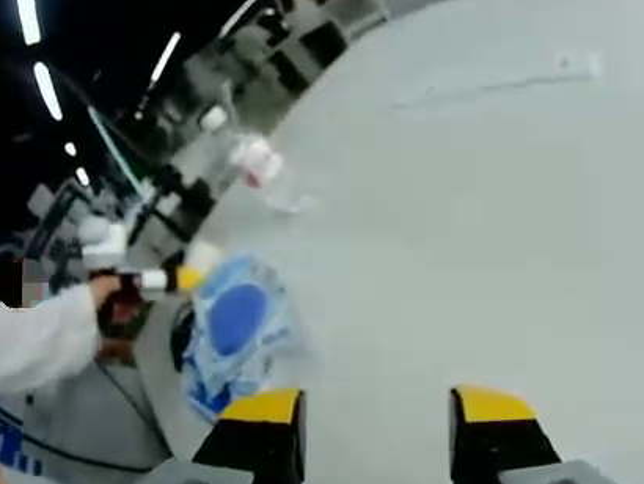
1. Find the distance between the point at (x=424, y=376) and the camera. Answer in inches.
Approx. 7.8 in.
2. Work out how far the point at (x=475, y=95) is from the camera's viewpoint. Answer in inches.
Approx. 13.5 in.
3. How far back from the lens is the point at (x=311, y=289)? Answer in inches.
Approx. 13.0 in.
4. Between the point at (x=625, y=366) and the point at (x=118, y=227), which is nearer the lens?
The point at (x=625, y=366).
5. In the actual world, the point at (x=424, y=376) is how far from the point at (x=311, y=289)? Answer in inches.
Approx. 6.2 in.
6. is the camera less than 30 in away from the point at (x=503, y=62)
Yes.
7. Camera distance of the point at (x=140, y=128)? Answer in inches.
Approx. 148.8 in.
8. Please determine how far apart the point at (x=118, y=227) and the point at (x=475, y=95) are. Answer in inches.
Approx. 19.7 in.
